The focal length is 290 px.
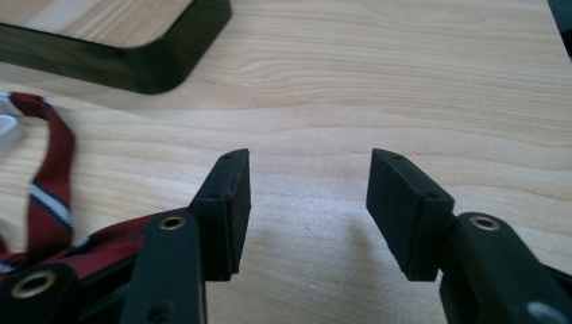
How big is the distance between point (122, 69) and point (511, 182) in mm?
189

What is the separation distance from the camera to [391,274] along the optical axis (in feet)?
0.350

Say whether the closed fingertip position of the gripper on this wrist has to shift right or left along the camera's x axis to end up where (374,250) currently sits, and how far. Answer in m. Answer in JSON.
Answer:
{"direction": "right", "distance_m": 0.025}

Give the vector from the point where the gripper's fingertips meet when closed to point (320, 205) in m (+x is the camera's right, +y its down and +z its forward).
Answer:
(0.006, 0.010, 0.010)

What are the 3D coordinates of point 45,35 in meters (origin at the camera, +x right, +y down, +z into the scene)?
(-0.119, -0.063, 0.144)

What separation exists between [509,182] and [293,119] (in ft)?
0.327

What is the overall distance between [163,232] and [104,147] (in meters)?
0.102

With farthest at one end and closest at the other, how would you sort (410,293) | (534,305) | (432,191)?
(410,293) > (432,191) > (534,305)

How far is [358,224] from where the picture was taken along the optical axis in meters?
0.117

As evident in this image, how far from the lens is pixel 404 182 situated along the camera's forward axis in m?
0.078

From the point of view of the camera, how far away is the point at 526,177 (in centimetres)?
12.6

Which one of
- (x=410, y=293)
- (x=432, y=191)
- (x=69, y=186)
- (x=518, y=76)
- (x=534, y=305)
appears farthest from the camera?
(x=518, y=76)

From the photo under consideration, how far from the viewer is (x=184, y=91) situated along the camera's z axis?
0.526 ft

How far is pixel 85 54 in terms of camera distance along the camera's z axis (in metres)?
0.146

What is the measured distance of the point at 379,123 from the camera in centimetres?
14.4

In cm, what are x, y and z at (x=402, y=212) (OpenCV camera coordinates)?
(3.2, 1.3, 7.9)

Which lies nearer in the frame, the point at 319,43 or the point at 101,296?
the point at 101,296

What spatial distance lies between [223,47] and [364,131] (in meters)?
0.102

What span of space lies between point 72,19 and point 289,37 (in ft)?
0.466

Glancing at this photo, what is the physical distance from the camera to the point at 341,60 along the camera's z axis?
0.558ft

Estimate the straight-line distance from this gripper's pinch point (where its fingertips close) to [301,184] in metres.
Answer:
0.016

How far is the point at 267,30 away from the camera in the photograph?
0.188 metres

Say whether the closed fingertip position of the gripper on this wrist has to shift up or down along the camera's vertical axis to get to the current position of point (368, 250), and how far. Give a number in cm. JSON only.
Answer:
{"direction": "down", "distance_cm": 2.5}

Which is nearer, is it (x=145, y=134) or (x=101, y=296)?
(x=101, y=296)

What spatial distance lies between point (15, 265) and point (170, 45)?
10.9cm

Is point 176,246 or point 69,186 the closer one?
point 176,246

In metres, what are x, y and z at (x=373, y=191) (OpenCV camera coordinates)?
(0.030, 0.009, 0.098)
